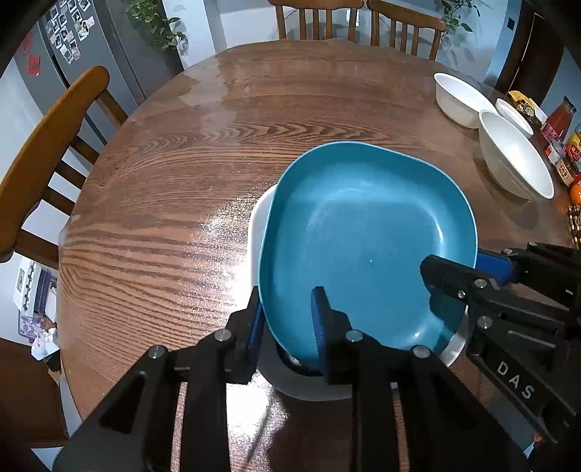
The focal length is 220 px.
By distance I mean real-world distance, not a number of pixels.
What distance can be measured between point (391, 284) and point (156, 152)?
28.7 centimetres

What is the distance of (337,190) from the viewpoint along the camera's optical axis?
0.142 meters

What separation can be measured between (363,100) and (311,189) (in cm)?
21.1

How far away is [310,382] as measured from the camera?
104 mm

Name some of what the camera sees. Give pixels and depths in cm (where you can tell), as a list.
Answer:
- white plate (260, 218): 14.5 cm
- grey fridge (91, 44)
- round wooden table (163, 163): 21.7 cm
- blue squarish plate (363, 236): 13.6 cm

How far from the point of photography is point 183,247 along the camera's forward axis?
171 mm

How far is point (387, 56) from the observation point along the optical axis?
0.351 metres

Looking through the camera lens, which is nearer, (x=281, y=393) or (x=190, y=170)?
(x=281, y=393)

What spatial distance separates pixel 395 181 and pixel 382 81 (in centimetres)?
28.2

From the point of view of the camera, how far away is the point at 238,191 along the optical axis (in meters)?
0.191

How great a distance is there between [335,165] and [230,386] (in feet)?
0.544

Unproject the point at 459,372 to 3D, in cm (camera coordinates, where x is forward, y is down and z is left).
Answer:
(11.3, 10.7, -13.2)

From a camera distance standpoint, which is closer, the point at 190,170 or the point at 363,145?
the point at 363,145

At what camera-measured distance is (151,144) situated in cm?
23.7

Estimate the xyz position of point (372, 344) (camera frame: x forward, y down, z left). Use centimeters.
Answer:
(7.0, 3.9, -2.9)

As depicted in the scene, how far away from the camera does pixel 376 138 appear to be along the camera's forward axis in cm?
21.7

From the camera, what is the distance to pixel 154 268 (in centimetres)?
16.4

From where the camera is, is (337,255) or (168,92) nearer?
(337,255)
